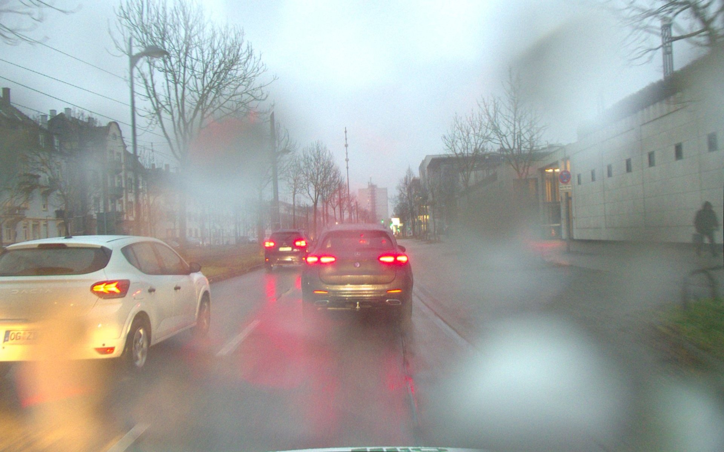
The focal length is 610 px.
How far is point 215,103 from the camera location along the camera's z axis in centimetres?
1979

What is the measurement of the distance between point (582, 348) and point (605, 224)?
85.3 feet

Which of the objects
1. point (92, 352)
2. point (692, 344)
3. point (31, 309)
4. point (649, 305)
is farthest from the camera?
point (649, 305)

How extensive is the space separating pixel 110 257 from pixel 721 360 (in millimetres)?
6018

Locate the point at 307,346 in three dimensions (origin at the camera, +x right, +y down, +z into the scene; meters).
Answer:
(-0.89, 1.76, 9.07)

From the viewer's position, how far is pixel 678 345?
21.8ft

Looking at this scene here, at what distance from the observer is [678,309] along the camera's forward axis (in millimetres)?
8113

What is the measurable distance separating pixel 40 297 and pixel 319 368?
14.3 feet

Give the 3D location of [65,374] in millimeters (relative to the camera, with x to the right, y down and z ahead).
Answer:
(-2820, 1356, 5668)

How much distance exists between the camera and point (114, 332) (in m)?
5.94

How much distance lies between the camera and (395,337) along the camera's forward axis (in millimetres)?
9153

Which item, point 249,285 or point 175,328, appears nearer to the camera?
point 175,328

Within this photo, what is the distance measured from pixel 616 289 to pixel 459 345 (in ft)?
16.7

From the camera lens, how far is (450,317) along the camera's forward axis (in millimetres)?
9303

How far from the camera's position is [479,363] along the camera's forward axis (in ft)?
23.2

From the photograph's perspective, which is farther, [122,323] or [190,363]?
[190,363]

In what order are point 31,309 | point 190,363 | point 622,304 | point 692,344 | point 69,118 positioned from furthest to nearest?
point 69,118 → point 622,304 → point 190,363 → point 692,344 → point 31,309

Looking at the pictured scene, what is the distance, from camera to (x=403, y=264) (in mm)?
9372

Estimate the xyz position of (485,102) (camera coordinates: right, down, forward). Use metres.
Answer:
(4.03, -3.92, 20.90)

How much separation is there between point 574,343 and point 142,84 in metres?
14.5

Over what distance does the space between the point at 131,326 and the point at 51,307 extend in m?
0.80

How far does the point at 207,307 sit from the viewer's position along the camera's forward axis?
29.0ft
